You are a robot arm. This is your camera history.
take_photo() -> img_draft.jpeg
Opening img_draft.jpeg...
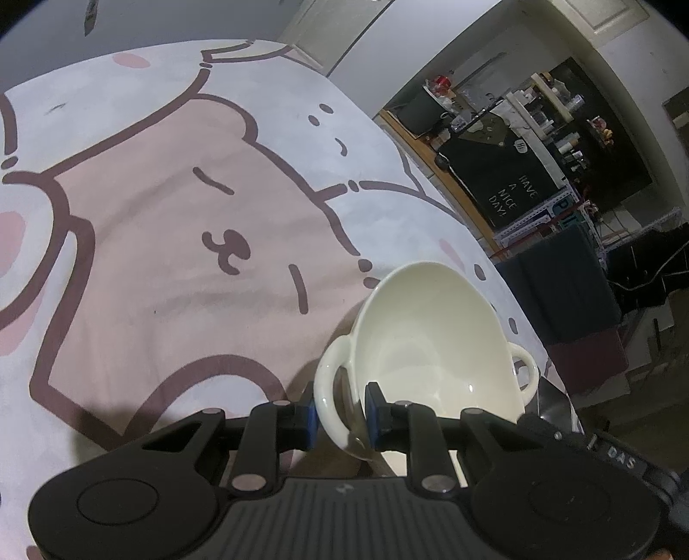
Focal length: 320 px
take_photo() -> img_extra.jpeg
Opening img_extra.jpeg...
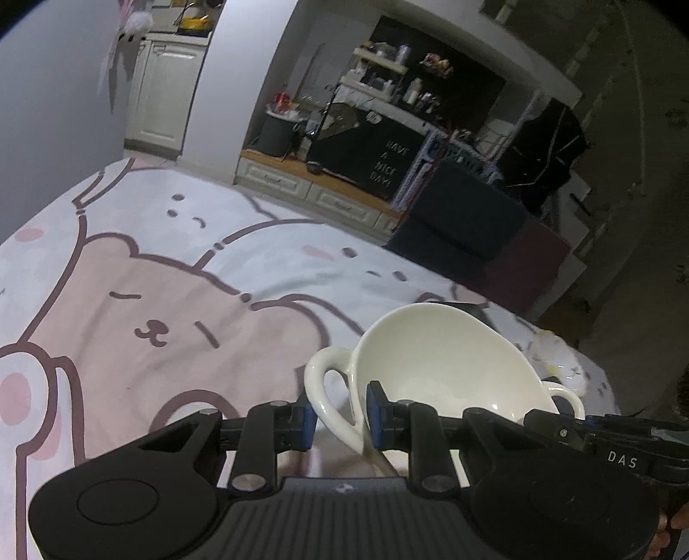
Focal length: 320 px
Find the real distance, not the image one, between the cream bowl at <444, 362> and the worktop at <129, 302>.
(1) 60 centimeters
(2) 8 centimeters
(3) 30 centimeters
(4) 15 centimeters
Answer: 3
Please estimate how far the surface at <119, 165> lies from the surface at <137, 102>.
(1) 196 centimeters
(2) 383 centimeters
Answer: 1
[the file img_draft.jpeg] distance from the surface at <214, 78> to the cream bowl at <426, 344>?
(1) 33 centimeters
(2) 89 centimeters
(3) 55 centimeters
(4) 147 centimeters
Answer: 1
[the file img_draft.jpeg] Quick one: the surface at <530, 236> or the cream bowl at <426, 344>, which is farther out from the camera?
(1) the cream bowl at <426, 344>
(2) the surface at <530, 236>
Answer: 2
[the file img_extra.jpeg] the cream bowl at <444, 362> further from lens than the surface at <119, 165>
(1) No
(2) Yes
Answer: 1
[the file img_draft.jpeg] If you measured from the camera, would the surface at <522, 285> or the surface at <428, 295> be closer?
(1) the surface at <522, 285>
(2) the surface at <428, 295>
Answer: 2
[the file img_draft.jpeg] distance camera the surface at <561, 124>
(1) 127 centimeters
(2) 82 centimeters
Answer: 1
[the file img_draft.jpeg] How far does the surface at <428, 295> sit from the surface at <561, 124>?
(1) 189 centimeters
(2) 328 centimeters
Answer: 1
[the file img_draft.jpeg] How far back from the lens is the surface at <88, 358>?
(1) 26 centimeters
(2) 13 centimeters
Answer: 2
